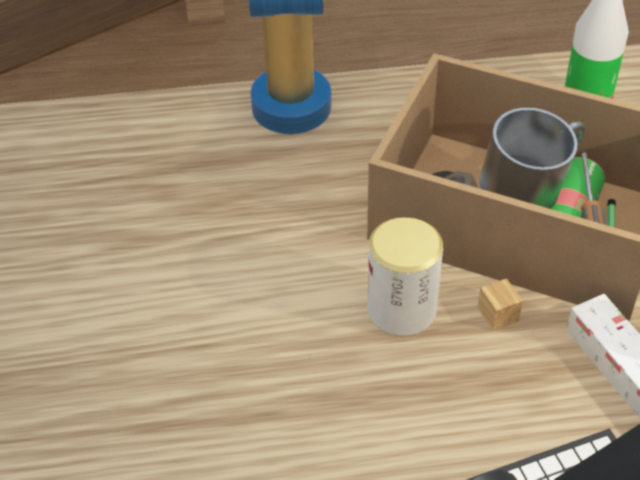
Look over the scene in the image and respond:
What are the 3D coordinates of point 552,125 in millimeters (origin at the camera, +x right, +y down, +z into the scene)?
(252, -124, 1200)

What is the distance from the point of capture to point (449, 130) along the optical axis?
4.434ft

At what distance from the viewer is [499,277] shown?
1208mm

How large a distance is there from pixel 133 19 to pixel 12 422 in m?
1.66

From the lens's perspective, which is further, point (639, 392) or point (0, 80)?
point (0, 80)

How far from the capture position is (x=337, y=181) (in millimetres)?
1320

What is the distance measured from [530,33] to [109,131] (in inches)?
55.68

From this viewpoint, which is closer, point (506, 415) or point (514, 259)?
point (506, 415)

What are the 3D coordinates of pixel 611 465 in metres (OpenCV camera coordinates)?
(0.178, 0.138, 0.675)

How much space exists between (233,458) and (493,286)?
1.065 feet

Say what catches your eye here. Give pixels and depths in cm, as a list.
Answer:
- mug [531, 148]: 123.8 cm

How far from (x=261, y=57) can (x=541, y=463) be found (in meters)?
1.62

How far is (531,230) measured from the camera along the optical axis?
3.730 ft

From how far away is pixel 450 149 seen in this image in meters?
1.35

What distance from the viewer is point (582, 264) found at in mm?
1141

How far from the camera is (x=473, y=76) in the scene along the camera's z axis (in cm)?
127.7

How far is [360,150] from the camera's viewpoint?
1355mm

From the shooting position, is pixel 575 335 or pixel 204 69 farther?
pixel 204 69
